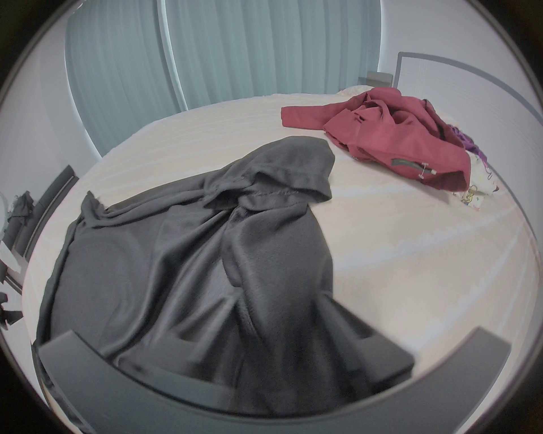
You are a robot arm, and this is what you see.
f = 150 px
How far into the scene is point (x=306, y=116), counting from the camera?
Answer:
About 26.2cm
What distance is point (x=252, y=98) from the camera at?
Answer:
About 73.1cm
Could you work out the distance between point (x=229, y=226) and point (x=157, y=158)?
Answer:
About 30.3cm
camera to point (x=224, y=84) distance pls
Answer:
About 94.5cm
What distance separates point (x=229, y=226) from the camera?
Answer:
About 12.3cm
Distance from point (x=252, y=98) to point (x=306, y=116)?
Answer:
About 71.5cm
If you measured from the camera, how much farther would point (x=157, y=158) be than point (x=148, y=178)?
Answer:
About 6.0cm
